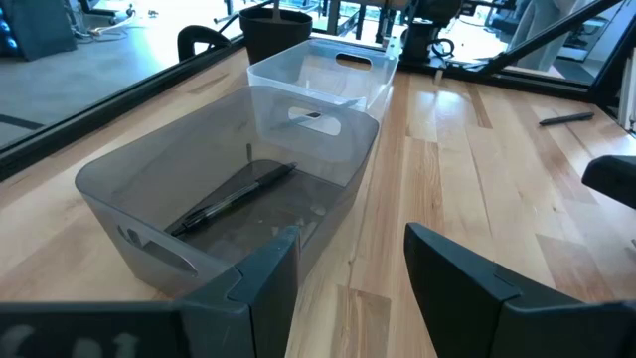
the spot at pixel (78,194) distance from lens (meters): 0.289
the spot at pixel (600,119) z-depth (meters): 0.570
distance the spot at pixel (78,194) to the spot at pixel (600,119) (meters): 0.785
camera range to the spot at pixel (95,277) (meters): 0.225
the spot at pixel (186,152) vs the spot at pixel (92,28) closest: spot at pixel (186,152)
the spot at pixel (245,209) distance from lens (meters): 0.295
